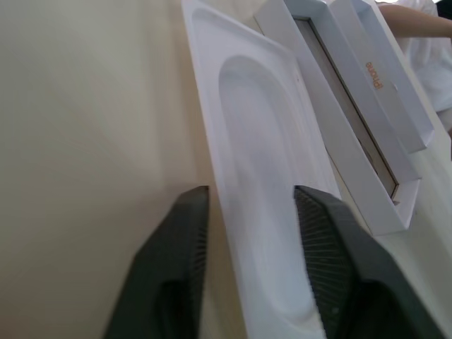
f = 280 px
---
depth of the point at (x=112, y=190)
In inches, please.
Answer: 3.5 inches.
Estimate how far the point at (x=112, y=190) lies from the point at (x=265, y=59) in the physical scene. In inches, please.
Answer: 5.3 inches.
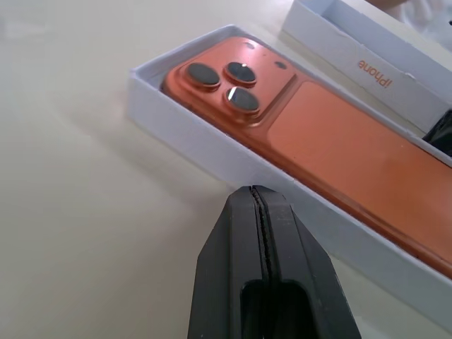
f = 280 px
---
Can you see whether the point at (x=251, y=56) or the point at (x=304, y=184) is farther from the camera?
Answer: The point at (x=251, y=56).
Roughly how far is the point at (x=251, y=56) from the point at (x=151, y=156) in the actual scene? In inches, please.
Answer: 2.9 inches.
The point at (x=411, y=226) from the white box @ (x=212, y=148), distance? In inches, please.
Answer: 3.0 inches.
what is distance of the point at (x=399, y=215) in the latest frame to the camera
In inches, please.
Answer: 3.9 inches.
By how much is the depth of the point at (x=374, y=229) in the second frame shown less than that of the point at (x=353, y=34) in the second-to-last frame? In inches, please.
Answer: 8.1 inches.
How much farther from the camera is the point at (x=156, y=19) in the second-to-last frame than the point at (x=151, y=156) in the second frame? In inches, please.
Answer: 1.0 inches.
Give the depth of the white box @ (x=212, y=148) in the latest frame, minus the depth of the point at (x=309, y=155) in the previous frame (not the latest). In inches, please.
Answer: -3.0 inches.
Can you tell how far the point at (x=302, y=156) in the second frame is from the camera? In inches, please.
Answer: 4.1 inches.
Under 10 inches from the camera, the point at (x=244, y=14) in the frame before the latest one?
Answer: Yes.
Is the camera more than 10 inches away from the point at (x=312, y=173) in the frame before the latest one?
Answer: No.
